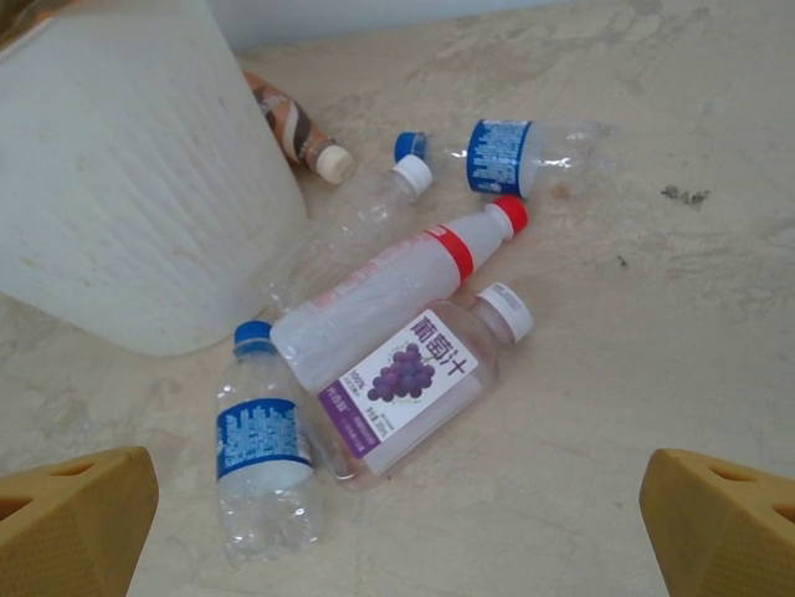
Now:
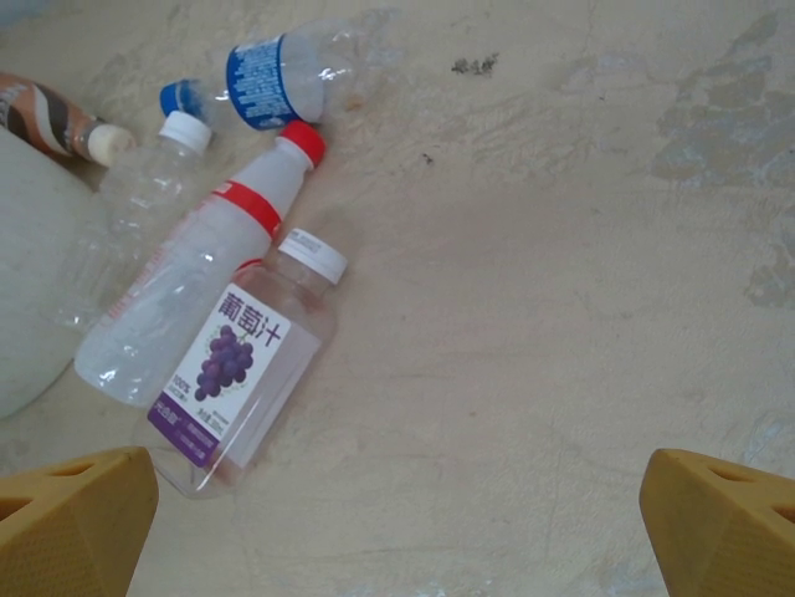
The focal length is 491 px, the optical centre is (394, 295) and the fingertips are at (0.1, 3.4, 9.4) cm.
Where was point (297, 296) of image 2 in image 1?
[486, 341]
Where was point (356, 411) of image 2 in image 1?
[500, 462]
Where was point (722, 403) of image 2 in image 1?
out of view
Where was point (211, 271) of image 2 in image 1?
[410, 295]
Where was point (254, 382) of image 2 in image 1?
[427, 402]
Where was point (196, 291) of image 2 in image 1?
[396, 307]
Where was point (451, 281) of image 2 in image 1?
[622, 375]
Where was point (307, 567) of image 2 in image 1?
[416, 592]
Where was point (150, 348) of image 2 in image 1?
[342, 341]
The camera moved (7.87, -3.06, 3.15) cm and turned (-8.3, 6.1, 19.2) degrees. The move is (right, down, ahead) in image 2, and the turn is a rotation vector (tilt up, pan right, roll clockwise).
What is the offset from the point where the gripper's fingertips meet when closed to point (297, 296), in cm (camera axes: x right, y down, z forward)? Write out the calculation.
Match in image 1: (486, 341)
Lens distortion: small
With the camera's turn undone = (486, 341) rotated by (8.3, -6.1, -19.2) degrees = (432, 247)
Parallax in x = 432 - 297 = 135 px
Pixels from centre = 432 - 394 = 38 px
Depth = (focal length * move right - pixels from centre * move ahead) / parallax = (491 * 7.87 - 38 * 3.15) / 135 = (3864.17 - 119.7) / 135 = 3744.47 / 135 = 27.7 cm
Right of the camera = (x - centre x) * depth / focal length = (297 - 394) * 27.7 / 491 = -5.5 cm
Down from the camera = (y - centre y) * depth / focal length = (296 - 295) * 27.7 / 491 = 0.1 cm
From the fingertips = (right, down, depth) - fingertips = (-5.5, 0.1, 27.7) - (0.1, 3.4, 9.4) = (-5.6, -3.3, 18.3) cm
Is that point where the fingertips would close? no
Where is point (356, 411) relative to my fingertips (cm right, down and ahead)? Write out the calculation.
Match in image 1: (500, 462)
Lens distortion: small
With the camera's turn undone = (500, 462) rotated by (8.3, -6.1, -19.2) degrees = (479, 352)
Parallax in x = 479 - 356 = 123 px
Pixels from centre = 479 - 394 = 85 px
Depth = (focal length * move right - pixels from centre * move ahead) / parallax = (491 * 7.87 - 85 * 3.15) / 123 = (3864.17 - 267.75) / 123 = 3596.42 / 123 = 29.2 cm
Right of the camera = (x - centre x) * depth / focal length = (356 - 394) * 29.2 / 491 = -2.3 cm
Down from the camera = (y - centre y) * depth / focal length = (411 - 295) * 29.2 / 491 = 6.9 cm
From the fingertips = (right, down, depth) - fingertips = (-2.3, 6.9, 29.2) - (0.1, 3.4, 9.4) = (-2.4, 3.5, 19.8) cm
Is that point where the fingertips would close? no
